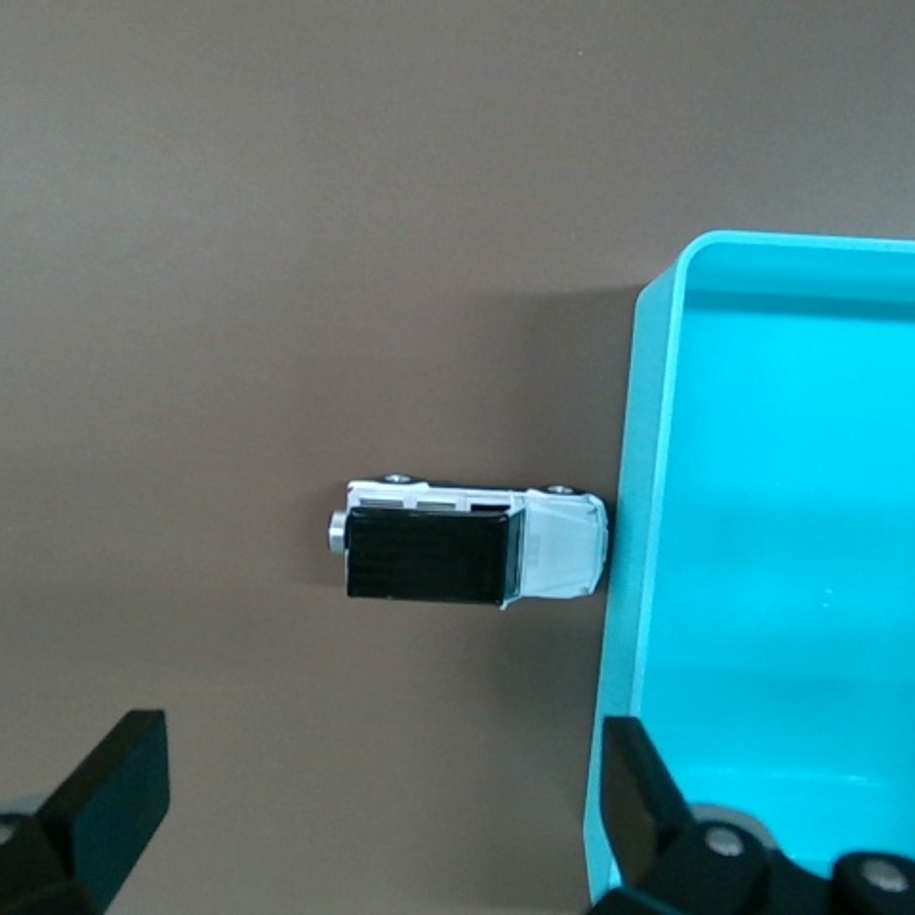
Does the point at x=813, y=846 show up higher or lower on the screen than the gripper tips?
lower
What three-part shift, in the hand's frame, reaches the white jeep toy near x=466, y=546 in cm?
2.4 to the right, 0.3 up and 16.2 forward
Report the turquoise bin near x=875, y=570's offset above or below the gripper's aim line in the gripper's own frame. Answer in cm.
2.1 down
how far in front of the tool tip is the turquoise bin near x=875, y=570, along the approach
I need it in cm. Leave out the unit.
20.7
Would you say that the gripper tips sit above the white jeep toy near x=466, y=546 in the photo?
no
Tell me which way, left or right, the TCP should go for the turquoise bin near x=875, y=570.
right
